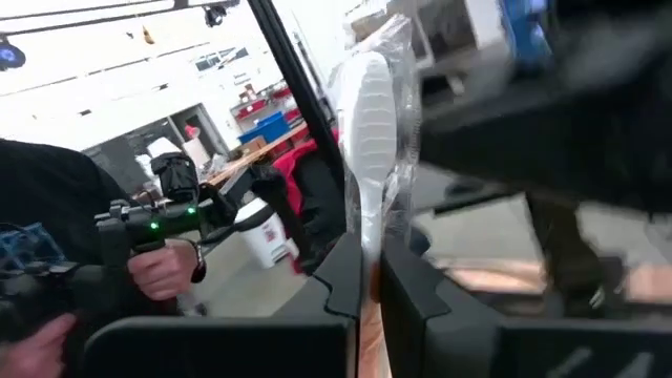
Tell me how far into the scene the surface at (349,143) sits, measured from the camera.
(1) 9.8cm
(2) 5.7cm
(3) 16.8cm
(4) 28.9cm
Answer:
1
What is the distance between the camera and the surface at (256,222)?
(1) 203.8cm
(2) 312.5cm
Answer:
2
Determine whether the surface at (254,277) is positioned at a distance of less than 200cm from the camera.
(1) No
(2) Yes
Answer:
1
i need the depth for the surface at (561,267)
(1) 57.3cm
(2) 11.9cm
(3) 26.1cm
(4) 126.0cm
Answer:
1
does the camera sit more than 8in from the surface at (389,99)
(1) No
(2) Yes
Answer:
1
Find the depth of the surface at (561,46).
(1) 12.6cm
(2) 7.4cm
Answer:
1
